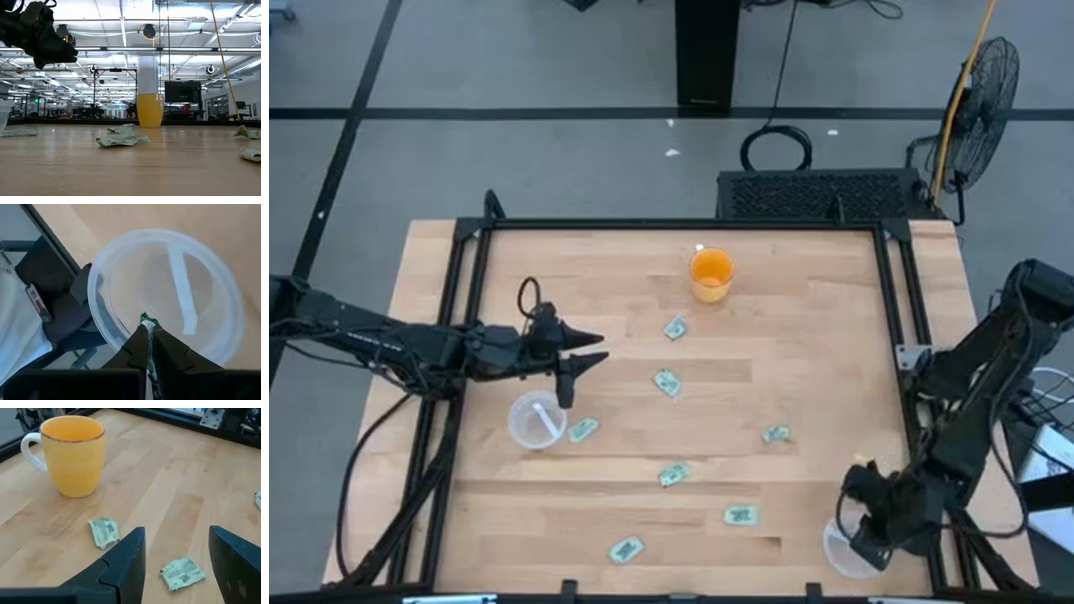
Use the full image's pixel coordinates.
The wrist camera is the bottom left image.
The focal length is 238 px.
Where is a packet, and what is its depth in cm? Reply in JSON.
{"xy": [182, 573], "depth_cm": 27.8}
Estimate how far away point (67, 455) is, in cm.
30.5
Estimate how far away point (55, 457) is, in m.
0.309
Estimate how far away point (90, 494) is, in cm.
37.8
